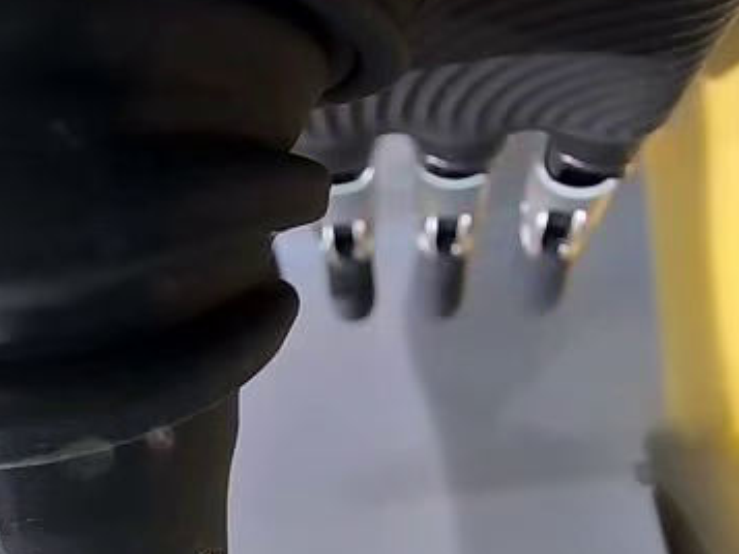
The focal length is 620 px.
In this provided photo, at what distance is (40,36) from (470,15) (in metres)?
0.053

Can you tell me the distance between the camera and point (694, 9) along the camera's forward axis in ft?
0.285

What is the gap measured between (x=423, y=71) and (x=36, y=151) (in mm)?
59

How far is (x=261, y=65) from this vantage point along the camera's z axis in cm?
6.1

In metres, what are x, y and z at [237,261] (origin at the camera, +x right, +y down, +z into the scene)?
(-0.014, -0.001, 0.067)

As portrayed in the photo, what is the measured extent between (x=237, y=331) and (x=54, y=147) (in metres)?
0.025

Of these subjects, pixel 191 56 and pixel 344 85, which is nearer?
pixel 191 56

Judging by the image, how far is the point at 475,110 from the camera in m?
0.105

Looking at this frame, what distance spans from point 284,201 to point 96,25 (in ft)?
0.080

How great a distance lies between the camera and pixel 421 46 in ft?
0.287

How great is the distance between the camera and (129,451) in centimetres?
6.5

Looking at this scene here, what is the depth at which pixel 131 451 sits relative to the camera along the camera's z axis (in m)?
0.065

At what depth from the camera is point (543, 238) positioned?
0.169 meters

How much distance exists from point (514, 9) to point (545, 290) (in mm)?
110

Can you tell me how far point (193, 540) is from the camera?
0.075 metres

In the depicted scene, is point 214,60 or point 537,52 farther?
point 537,52

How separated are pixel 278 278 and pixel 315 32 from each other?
28mm

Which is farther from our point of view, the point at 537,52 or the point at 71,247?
the point at 537,52

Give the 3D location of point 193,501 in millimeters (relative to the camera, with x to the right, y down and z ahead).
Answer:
(-21, 27, 73)

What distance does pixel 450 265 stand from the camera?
19.2cm

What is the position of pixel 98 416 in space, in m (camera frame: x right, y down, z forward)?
(-0.025, 0.013, 0.057)
